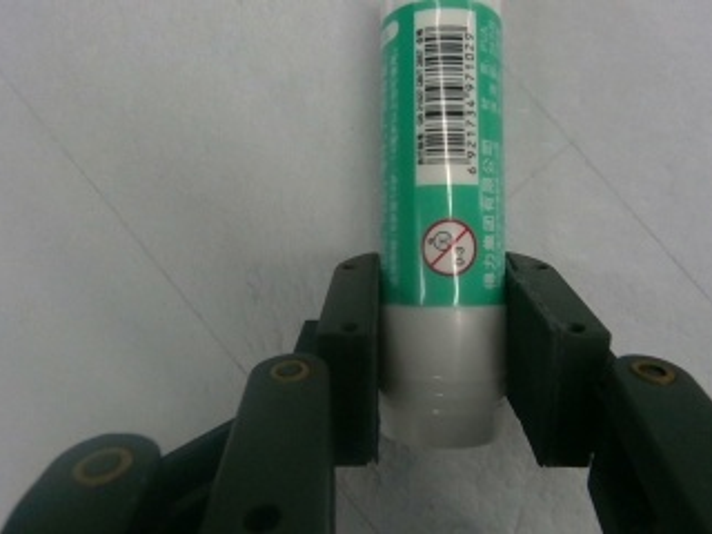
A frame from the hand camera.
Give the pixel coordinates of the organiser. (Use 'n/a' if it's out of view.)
n/a

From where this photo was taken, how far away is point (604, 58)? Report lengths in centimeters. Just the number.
10.6

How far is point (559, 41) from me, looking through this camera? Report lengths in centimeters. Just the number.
10.7

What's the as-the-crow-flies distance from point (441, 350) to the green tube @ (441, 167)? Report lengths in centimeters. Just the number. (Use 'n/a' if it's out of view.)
2.9

